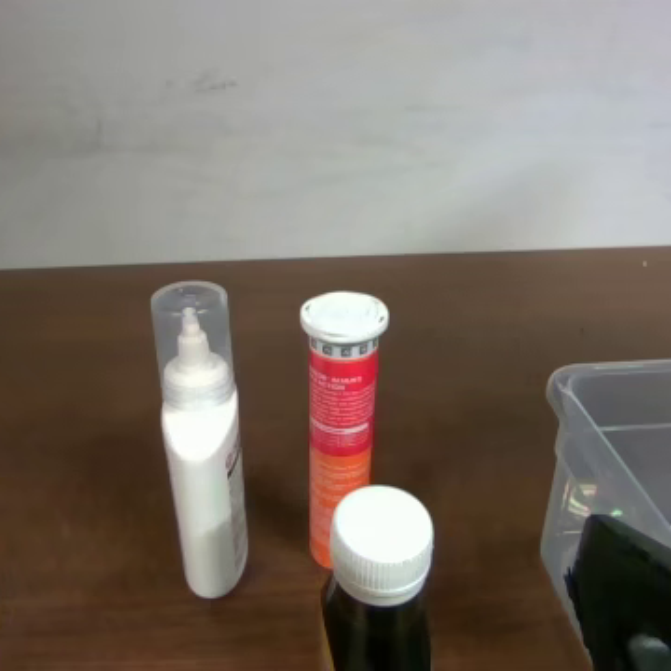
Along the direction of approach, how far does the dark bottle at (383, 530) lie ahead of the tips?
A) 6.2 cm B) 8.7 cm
A

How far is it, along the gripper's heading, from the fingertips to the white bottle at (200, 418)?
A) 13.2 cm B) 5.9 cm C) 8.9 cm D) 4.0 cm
A

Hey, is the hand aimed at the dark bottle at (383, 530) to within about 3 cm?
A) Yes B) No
B

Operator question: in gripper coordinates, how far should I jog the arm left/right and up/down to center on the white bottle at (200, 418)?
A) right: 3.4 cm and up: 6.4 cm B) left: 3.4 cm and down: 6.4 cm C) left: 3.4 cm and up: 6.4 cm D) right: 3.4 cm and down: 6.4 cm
B

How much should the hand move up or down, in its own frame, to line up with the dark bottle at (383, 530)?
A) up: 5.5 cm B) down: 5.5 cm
B

